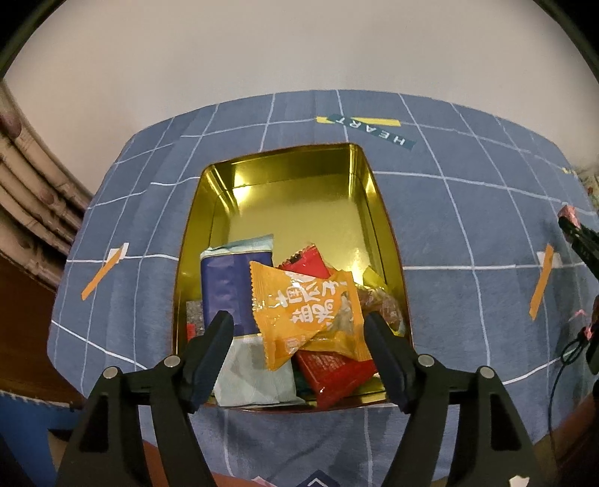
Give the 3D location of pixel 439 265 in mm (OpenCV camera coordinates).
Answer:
(141, 11, 200)

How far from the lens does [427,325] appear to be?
0.585ft

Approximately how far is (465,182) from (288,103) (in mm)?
327

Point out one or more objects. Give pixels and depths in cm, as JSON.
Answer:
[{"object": "orange crinkly snack packet", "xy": [300, 311], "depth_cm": 13.5}, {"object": "gold rectangular tin", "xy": [365, 210], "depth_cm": 23.7}]

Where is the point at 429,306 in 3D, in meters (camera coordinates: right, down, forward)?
(0.121, 0.048, 0.186)

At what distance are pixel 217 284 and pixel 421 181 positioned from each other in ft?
0.840

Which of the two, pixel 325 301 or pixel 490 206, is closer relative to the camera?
pixel 325 301

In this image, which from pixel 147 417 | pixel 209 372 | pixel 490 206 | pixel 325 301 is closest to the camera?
pixel 209 372

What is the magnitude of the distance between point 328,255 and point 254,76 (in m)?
0.396

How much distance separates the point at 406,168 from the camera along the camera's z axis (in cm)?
26.0

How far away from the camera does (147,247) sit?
247mm

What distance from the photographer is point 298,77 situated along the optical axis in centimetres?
35.4

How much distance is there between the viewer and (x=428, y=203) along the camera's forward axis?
0.233 m

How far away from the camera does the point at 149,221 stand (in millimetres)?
266

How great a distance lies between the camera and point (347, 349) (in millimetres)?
131

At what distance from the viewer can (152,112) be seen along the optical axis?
1.321 feet

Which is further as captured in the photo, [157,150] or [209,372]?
[157,150]

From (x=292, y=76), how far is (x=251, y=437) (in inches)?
21.49
